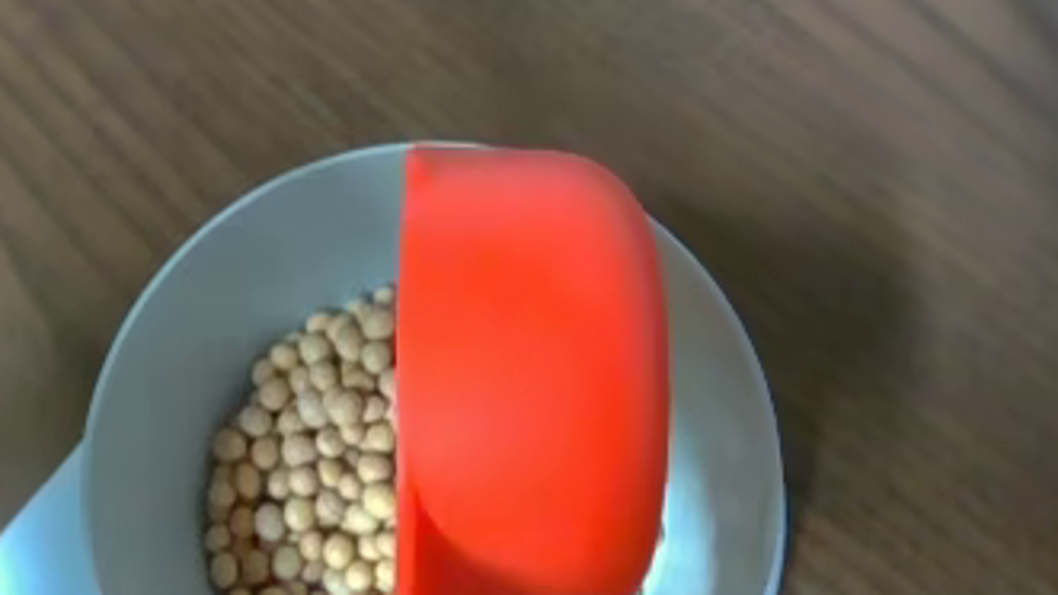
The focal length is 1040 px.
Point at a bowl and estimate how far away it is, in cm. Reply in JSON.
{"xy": [295, 247], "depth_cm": 20.1}
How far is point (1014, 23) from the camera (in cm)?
26.6
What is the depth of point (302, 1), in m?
0.289
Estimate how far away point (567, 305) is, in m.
0.097
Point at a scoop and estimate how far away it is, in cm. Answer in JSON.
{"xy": [532, 401], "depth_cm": 9.5}
